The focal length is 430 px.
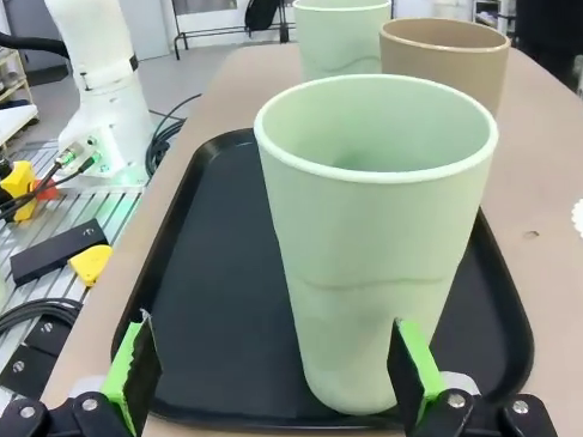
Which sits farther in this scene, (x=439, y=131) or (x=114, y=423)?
(x=439, y=131)

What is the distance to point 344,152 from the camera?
0.644 feet

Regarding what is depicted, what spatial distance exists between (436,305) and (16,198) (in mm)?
687

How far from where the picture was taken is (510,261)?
1.006 feet

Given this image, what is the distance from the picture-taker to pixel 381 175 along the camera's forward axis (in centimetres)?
11.6

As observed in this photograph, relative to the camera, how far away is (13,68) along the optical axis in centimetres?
287.8

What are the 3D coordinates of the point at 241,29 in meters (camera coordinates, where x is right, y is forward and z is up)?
(-0.456, 3.787, 1.775)

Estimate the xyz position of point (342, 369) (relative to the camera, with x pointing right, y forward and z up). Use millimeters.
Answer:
(24, 189, -69)

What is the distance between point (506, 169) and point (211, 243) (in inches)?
11.87

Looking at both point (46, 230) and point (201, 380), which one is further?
point (46, 230)

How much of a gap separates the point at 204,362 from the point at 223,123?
1.109ft

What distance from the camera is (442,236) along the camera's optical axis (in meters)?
0.133

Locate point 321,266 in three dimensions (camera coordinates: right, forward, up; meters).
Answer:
(0.010, 0.147, -0.016)

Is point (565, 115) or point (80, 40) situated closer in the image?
point (565, 115)

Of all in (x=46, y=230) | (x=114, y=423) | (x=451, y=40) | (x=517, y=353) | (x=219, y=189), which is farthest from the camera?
(x=46, y=230)

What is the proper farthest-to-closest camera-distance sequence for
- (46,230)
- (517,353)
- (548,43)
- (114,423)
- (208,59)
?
(208,59)
(548,43)
(46,230)
(517,353)
(114,423)

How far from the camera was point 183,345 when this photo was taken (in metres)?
0.267

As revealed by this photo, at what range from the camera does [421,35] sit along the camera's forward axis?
28.3 centimetres

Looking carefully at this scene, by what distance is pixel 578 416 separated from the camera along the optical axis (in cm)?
19.9

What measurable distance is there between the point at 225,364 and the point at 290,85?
0.459 metres

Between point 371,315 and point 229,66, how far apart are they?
64.3 centimetres

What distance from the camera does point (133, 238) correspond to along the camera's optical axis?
357mm

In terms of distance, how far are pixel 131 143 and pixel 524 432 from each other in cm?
72.2
